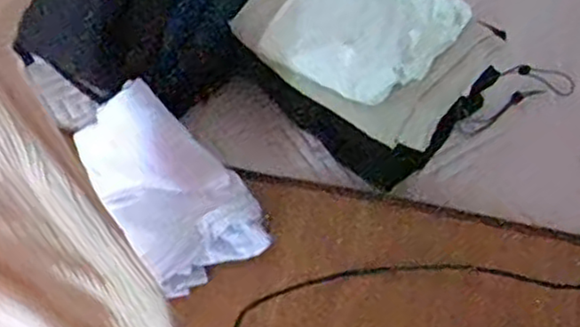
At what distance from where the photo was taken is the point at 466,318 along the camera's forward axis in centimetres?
69.0

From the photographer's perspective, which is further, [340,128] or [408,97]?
[340,128]

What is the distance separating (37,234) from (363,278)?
0.400m

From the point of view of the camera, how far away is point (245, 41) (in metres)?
0.799

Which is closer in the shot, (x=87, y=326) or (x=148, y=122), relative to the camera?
(x=87, y=326)

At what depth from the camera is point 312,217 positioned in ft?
2.537

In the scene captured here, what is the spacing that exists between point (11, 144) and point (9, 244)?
71 millimetres

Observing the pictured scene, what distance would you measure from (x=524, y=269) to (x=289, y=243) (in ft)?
0.826

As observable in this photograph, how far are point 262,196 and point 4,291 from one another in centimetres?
40.5

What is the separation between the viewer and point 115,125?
0.753 metres

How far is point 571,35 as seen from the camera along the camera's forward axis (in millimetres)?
1105

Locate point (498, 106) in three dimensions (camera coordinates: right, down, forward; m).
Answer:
(0.258, -0.071, 0.853)

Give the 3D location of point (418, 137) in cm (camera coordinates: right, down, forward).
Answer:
(13.6, -2.7, 72.8)

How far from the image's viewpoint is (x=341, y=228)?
0.763 metres

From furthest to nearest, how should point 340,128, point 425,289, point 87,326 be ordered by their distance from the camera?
1. point 340,128
2. point 425,289
3. point 87,326

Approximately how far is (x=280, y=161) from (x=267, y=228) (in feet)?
0.333

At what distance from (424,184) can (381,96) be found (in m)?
0.139

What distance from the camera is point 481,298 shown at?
0.688 m

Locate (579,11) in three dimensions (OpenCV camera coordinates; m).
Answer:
(0.433, -0.227, 1.035)

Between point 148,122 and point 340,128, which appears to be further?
point 340,128

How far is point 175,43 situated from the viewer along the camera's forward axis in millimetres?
813

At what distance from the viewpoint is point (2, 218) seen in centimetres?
37.3

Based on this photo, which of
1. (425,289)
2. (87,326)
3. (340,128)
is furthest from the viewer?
(340,128)
